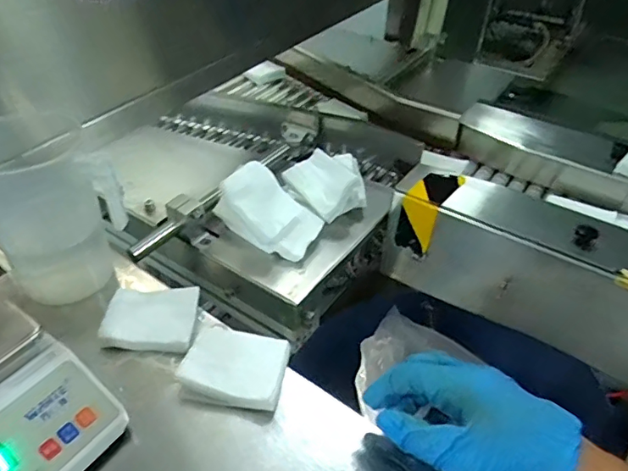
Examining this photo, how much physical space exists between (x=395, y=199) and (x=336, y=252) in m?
0.106

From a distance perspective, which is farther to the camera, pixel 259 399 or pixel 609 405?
pixel 609 405

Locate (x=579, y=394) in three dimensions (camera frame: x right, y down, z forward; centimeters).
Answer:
(60.9, 36.5, 120.0)

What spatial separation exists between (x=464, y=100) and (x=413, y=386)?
84.0cm

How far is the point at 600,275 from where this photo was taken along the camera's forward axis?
0.587 meters

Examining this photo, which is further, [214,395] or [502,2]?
[502,2]

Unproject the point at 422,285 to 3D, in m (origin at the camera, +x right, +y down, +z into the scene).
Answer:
(0.153, 0.070, 0.734)

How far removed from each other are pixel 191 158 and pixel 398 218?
0.327 meters

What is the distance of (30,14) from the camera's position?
1.746 m

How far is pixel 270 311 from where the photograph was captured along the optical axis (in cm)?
62.2

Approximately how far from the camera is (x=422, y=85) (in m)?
1.149

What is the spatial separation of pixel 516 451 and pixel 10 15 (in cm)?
205.4

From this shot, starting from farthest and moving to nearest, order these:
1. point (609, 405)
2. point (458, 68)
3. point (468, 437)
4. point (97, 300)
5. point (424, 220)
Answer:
point (609, 405) → point (458, 68) → point (424, 220) → point (97, 300) → point (468, 437)

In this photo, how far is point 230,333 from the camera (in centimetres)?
51.2

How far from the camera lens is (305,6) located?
115.0cm

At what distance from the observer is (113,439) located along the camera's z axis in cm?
42.0

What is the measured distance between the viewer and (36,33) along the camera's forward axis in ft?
5.840

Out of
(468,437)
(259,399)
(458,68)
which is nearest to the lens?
(468,437)

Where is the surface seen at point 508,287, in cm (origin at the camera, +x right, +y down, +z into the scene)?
(24.7, 6.6, 66.3)

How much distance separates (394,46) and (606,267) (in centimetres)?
71.3

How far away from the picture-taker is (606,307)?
0.605m

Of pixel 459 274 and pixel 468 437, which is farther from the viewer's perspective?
pixel 459 274

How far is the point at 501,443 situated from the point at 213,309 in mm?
453
